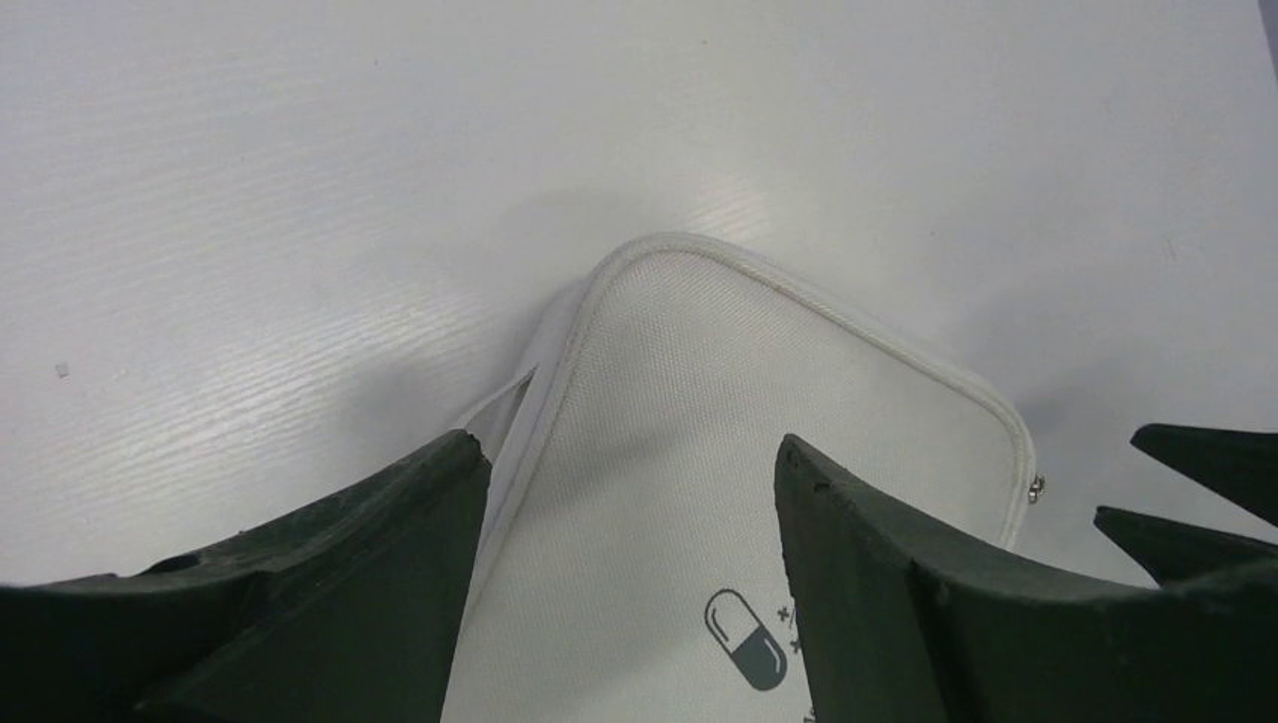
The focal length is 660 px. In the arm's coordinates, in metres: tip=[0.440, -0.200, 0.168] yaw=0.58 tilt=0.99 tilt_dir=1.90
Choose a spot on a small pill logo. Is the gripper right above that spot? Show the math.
Small pill logo: at (734, 624)
Where the gripper would land: (563, 431)
Gap right in the picture ≈ 0.062 m
Gap up in the picture ≈ -0.067 m
Picture right, in the arm's axes = (cos(yaw), sin(yaw)) = (cos(0.58), sin(0.58)) = (0.836, 0.548)
Picture up, in the arm's axes = (-sin(yaw), cos(yaw)) = (-0.548, 0.836)
Move = gap right * picture right + gap up * picture up = 0.062 * (0.836, 0.548) + (-0.067) * (-0.548, 0.836) = (0.089, -0.022) m
New position = tip + move = (0.440, -0.200) + (0.089, -0.022) = (0.529, -0.222) m
Length of the move = sqrt(0.089^2 + (-0.022)^2) = 0.092 m
Lined up (within 0.02 m)? 0.092 >= 0.02, so no
